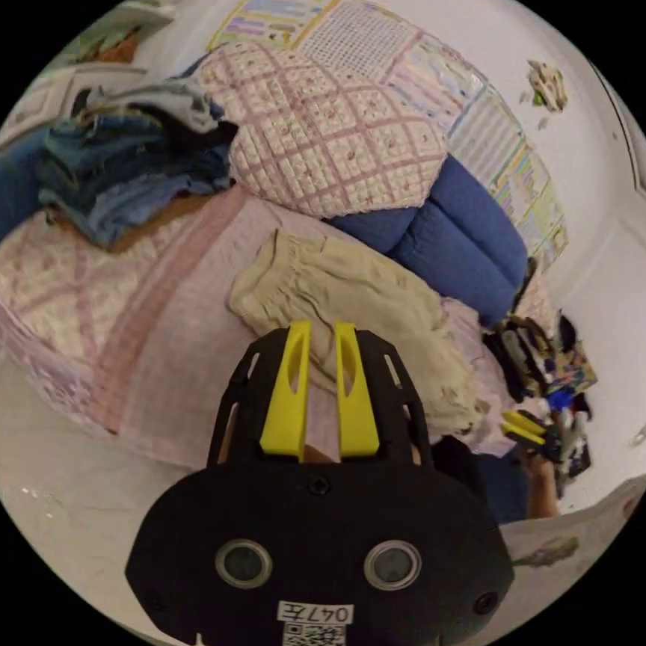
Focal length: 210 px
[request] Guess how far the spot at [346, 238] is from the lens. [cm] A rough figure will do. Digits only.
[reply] 114
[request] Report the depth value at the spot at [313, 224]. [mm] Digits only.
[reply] 1048
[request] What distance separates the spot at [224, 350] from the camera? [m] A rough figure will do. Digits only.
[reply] 0.44
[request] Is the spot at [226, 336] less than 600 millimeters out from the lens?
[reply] yes
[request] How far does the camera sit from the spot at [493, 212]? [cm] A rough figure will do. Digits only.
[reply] 122
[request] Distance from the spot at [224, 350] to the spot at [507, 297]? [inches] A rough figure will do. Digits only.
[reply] 97
